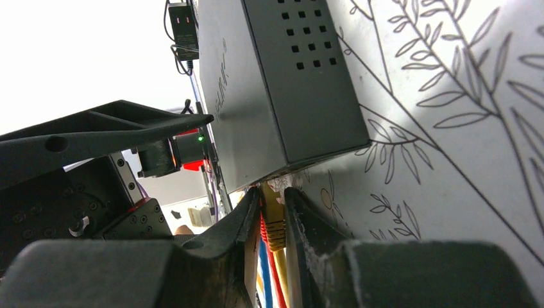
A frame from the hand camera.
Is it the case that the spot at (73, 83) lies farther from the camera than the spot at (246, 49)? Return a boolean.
true
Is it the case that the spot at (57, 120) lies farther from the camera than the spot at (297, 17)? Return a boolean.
true
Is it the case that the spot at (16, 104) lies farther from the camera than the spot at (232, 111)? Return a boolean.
true
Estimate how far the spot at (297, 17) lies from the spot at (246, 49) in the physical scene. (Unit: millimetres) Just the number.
17
